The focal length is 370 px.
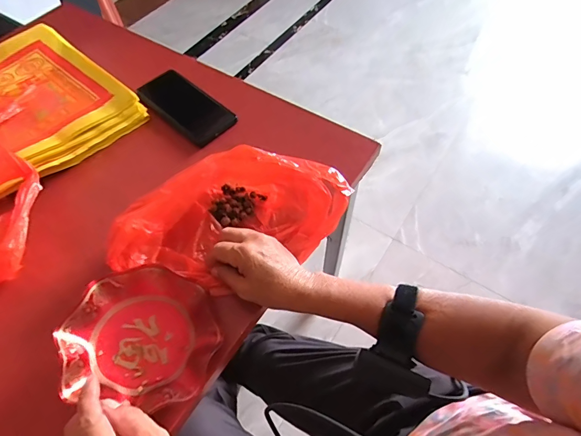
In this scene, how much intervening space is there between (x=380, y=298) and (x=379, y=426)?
153 mm

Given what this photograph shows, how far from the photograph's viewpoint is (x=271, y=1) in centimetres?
167.9

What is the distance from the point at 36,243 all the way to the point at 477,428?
0.512 metres

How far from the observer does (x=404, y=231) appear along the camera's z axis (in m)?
1.065

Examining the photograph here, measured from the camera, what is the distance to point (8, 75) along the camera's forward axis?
21.89 inches

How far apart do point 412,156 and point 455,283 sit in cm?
46.8

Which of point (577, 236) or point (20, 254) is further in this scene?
point (577, 236)

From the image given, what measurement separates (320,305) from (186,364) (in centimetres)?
14.2

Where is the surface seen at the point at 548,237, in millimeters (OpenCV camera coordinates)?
(757, 56, 1075)

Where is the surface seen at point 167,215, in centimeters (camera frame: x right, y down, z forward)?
(-13.9, -0.3, 41.3)

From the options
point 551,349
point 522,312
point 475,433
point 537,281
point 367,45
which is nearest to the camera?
point 551,349

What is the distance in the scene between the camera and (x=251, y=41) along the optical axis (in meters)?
1.517

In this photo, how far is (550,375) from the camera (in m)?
0.255

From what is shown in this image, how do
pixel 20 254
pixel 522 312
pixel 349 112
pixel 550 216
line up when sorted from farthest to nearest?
pixel 349 112
pixel 550 216
pixel 20 254
pixel 522 312

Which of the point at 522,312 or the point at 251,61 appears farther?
the point at 251,61

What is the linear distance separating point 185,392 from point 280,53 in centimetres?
143.2

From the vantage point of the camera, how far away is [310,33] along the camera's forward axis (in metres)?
1.551

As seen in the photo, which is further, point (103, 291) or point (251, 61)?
point (251, 61)

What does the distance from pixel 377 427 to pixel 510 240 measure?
2.800 ft

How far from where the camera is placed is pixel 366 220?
108.6 centimetres

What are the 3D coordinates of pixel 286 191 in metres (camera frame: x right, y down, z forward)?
(-0.005, -0.033, 0.452)

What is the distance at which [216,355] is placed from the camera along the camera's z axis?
1.169 feet

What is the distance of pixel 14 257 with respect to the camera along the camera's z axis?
39.8cm
